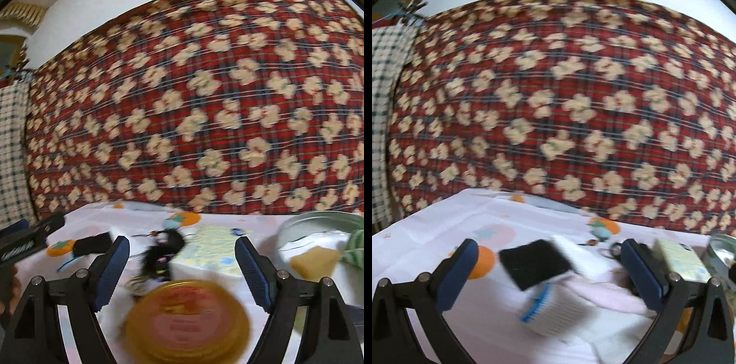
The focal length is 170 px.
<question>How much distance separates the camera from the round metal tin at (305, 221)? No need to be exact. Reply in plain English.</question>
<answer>27 cm or so.</answer>
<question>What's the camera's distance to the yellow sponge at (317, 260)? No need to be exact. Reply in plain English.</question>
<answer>About 14 cm from the camera.</answer>
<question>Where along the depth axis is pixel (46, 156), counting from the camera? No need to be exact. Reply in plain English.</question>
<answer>Somewhere near 68 cm.</answer>
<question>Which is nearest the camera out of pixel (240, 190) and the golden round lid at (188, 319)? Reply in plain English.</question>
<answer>Going with the golden round lid at (188, 319).</answer>
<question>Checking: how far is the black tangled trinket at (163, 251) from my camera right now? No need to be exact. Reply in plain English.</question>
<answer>Somewhere near 23 cm.</answer>
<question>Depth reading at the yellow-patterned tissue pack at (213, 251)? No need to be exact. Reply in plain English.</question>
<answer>It's about 21 cm away.</answer>
